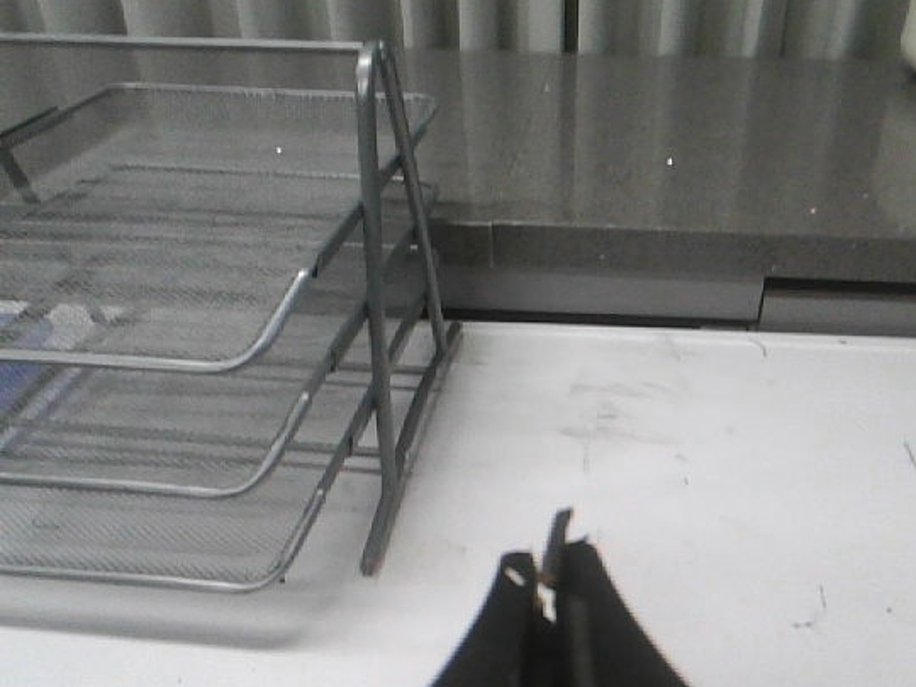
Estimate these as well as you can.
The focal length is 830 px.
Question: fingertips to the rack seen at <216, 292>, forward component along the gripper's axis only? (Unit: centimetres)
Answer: Roughly 32.7cm.

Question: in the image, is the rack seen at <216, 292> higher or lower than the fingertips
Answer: In the image, the rack seen at <216, 292> appears higher than the fingertips.

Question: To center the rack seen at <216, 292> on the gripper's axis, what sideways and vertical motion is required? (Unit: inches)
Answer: The alignment correction needed for the rack seen at <216, 292> in the end effector's frame is 6.8in to the left and 1.5in down.

